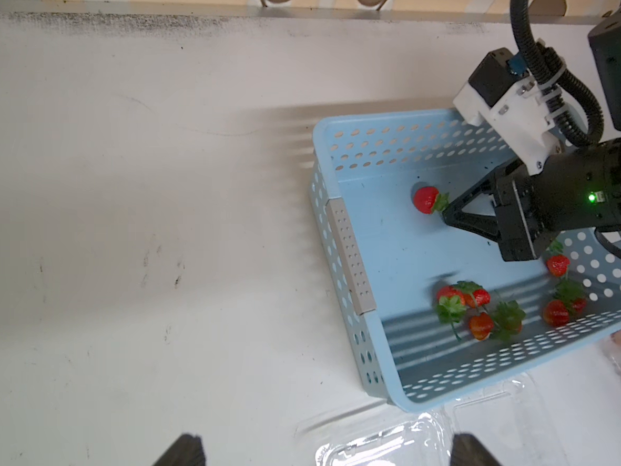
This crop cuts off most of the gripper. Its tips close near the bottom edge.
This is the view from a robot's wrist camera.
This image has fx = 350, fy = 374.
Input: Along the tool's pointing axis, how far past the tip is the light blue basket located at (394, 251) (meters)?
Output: About 0.247 meters, forward only.
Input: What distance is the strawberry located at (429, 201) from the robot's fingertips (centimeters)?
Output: My estimate: 30.6 centimeters.
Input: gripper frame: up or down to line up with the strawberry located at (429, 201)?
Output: In the gripper's frame, the vertical direction toward the strawberry located at (429, 201) is down.
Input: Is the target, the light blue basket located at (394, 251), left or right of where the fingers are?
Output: Right!
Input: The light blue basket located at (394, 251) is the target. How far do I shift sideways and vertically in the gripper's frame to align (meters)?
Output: Shift 0.065 meters to the right and 0.070 meters down.
